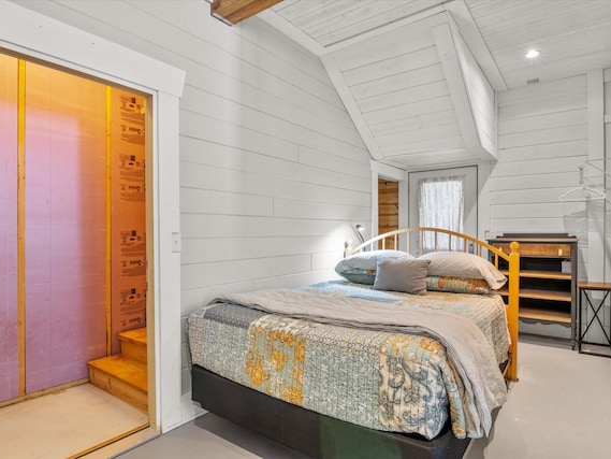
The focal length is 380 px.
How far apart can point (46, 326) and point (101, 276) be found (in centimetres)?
49

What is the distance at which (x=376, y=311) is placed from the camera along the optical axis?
196 centimetres

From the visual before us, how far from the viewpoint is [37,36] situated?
1699 millimetres

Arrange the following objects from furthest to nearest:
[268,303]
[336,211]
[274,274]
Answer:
[336,211] > [274,274] > [268,303]

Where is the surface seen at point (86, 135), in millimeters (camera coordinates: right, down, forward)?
(-1679, -716, 2939)

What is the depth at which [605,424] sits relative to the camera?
2.23m

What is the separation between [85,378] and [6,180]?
1.52m

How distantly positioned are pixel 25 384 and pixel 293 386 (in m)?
2.02

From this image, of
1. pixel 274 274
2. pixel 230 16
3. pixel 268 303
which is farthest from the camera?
pixel 274 274

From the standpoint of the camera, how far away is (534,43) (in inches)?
129

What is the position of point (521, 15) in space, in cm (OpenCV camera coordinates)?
(162, -160, 284)

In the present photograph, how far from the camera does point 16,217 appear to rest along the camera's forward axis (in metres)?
2.57

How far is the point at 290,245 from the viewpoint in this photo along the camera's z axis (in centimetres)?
317

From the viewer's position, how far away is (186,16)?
2361 millimetres

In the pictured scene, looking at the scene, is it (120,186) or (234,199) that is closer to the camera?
(234,199)

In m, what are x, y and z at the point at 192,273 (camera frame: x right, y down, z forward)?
(-0.70, 0.27, 2.37)

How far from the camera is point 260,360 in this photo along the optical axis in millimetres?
1881

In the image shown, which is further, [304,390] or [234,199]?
[234,199]

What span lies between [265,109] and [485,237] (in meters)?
3.00

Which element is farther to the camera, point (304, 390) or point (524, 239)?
point (524, 239)

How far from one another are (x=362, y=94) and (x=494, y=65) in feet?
4.33

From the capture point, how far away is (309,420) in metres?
1.69

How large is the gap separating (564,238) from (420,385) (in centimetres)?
333
